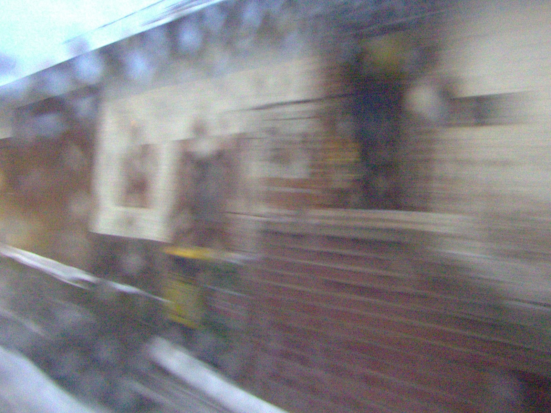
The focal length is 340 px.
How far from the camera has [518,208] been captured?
2.87 meters

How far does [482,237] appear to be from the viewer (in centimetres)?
294

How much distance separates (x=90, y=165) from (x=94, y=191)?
492 millimetres

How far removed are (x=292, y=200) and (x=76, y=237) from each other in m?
5.25

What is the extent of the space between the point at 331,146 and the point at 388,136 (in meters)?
0.94

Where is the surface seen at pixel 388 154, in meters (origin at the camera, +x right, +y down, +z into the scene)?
(1.35, -0.60, 4.20)

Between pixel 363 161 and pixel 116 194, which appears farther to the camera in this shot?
pixel 116 194

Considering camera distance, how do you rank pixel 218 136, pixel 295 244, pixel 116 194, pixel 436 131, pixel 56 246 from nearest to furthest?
pixel 295 244
pixel 436 131
pixel 218 136
pixel 116 194
pixel 56 246

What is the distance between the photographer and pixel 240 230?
4167mm

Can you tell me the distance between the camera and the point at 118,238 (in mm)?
5384

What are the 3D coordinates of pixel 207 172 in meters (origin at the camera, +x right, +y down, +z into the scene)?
(-0.97, -0.47, 4.83)

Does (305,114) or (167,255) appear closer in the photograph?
(305,114)

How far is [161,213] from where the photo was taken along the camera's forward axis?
16.1 ft

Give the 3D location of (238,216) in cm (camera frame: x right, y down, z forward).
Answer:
(-46, 12, 418)

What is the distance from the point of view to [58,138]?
656 centimetres

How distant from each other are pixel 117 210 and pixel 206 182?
1.72 meters

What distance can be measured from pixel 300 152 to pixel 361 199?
1.71 meters

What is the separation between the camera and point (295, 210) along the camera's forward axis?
2534mm

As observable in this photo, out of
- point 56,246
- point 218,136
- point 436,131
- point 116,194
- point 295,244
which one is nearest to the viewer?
point 295,244

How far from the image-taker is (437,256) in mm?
2092

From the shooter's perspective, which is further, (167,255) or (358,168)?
(167,255)

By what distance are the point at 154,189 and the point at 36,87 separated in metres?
3.87

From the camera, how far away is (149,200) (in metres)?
5.01
